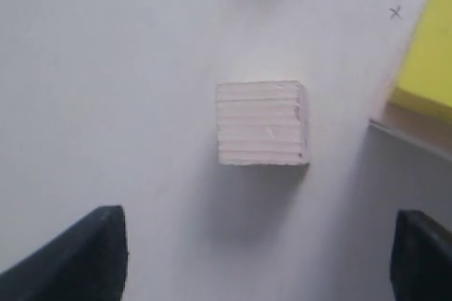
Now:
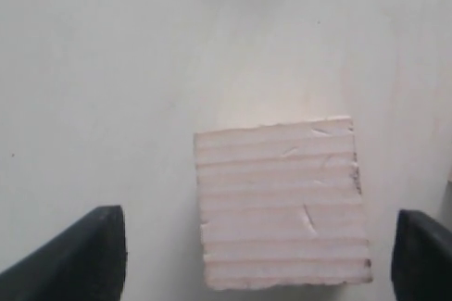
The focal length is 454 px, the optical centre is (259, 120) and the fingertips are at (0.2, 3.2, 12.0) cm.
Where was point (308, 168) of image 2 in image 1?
[274, 105]
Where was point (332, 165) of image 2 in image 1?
[286, 104]
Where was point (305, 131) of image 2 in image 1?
[273, 86]
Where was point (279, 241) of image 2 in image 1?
[256, 142]
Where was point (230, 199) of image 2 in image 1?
[232, 119]
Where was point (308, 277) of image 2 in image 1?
[269, 160]
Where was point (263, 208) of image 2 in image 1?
[249, 125]
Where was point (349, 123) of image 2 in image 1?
[296, 82]
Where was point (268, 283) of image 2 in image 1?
[249, 162]
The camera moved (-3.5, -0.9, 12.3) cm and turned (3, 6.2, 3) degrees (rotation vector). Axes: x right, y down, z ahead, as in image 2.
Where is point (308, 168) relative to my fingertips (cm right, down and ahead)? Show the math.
In image 1: (274, 105)
Lens distortion: small
Corrected for the turn = (274, 105) rotated by (-3, -6.2, -3) degrees = (225, 129)
Parallax in x = 225 − 308 = -83 px
Pixels from centre = 225 − 259 = -34 px
Depth = (focal length × move right − pixels from centre × move ahead) ÷ parallax = (454 × (-3.5) − (-34) × 12.3) ÷ (-83) = (-1589 − (-418.2)) ÷ (-83) = -1170.8 ÷ (-83) = 14.1 cm
Right of the camera = (x − centre x) × depth ÷ focal length = (308 − 259) × 14.1 ÷ 454 = 1.5 cm
Down from the camera = (y − centre y) × depth ÷ focal length = (168 − 120) × 14.1 ÷ 454 = 1.5 cm
Offset = (right, down, depth) − fingertips = (1.5, 1.5, 14.1) − (0.2, 3.2, 12.0) = (1.3, -1.7, 2.1) cm
Between the fingers? no
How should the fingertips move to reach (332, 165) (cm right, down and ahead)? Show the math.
In image 1: (286, 104)
Lens distortion: small
Corrected for the turn = (286, 104) rotated by (-3, -6.2, -3) degrees = (237, 128)
Parallax in x = 237 − 332 = -95 px
Pixels from centre = 237 − 259 = -22 px
Depth = (focal length × move right − pixels from centre × move ahead) ÷ parallax = (454 × (-3.5) − (-22) × 12.3) ÷ (-95) = (-1589 − (-270.6)) ÷ (-95) = -1318.4 ÷ (-95) = 13.9 cm
Right of the camera = (x − centre x) × depth ÷ focal length = (332 − 259) × 13.9 ÷ 454 = 2.2 cm
Down from the camera = (y − centre y) × depth ÷ focal length = (165 − 120) × 13.9 ÷ 454 = 1.4 cm
Offset = (right, down, depth) − fingertips = (2.2, 1.4, 13.9) − (0.2, 3.2, 12.0) = (2.0, -1.8, 1.9) cm
Between the fingers? no
